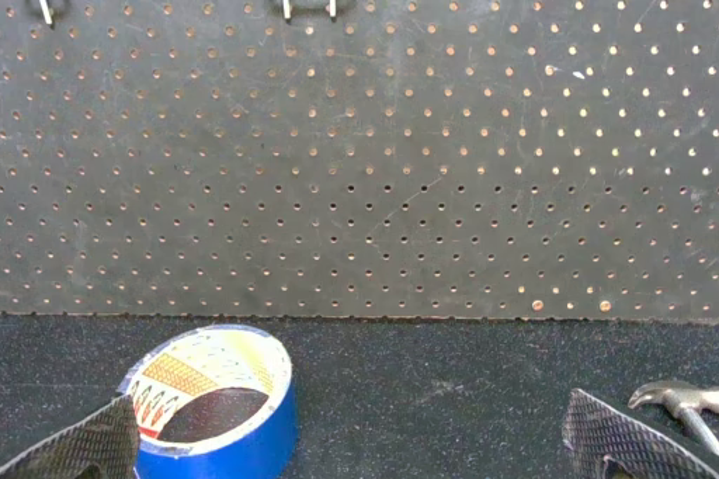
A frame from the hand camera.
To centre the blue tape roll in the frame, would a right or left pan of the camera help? left
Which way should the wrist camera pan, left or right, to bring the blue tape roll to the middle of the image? left
